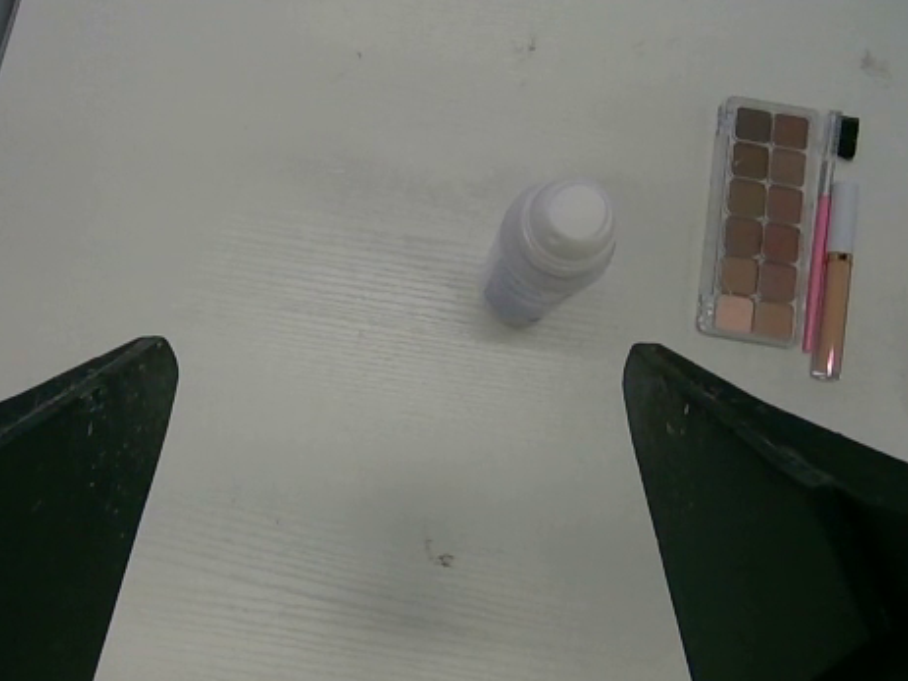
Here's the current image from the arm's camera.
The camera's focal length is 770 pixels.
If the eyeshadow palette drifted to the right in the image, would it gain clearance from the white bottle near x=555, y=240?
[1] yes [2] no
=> 1
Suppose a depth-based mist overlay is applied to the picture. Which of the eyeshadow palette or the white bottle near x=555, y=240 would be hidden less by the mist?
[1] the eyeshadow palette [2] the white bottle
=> 2
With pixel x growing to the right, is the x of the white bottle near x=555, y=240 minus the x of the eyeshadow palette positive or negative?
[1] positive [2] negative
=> 2
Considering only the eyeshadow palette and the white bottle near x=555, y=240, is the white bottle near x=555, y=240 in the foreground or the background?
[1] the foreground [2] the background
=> 1
